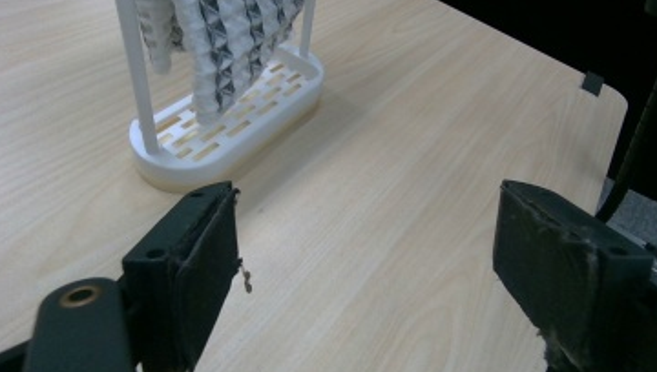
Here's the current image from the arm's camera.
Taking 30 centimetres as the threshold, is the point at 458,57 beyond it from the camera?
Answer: yes
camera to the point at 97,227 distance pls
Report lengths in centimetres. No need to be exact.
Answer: 23 centimetres
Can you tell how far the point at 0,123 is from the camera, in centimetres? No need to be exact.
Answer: 26 centimetres
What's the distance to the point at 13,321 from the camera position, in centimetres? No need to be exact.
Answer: 19 centimetres
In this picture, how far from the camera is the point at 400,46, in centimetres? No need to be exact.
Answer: 42 centimetres
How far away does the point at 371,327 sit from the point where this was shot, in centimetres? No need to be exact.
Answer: 22 centimetres
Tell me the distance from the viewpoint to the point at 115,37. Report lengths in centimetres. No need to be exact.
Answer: 34 centimetres
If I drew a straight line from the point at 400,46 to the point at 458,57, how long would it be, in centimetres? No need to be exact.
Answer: 7 centimetres
